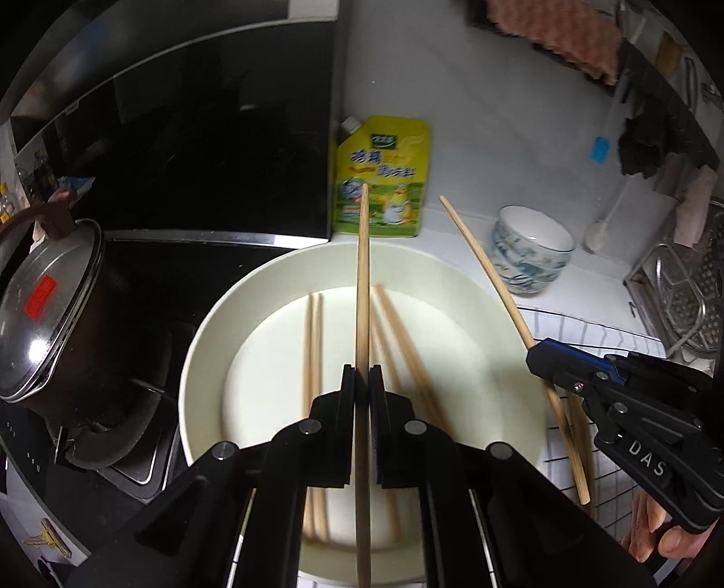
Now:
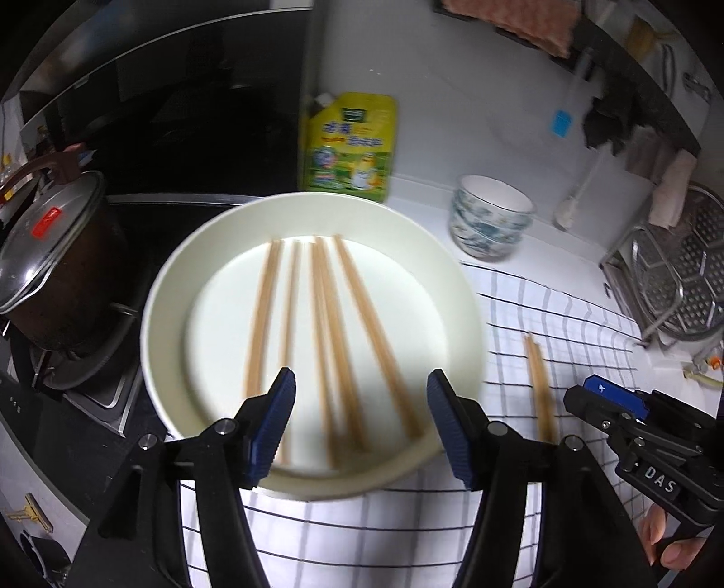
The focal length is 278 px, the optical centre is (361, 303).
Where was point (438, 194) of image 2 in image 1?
[473, 225]
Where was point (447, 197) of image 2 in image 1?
[483, 229]
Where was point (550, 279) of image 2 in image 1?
[584, 308]
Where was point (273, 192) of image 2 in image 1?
[300, 231]
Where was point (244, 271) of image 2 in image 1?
[283, 330]
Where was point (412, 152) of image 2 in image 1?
[446, 181]
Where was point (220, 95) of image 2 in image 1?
[231, 121]
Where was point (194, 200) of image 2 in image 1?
[208, 239]
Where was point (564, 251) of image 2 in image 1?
[592, 273]
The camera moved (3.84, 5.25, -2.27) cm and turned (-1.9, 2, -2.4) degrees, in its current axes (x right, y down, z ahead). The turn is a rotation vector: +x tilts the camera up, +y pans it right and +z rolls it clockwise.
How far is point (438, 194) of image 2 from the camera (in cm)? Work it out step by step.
In image 1: (473, 225)
Lens distortion: too large to triangulate
Depth by eye ≈ 43.0 cm
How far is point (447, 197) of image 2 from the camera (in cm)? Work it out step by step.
In image 1: (483, 229)
Lens distortion: too large to triangulate
Depth by eye ≈ 43.2 cm
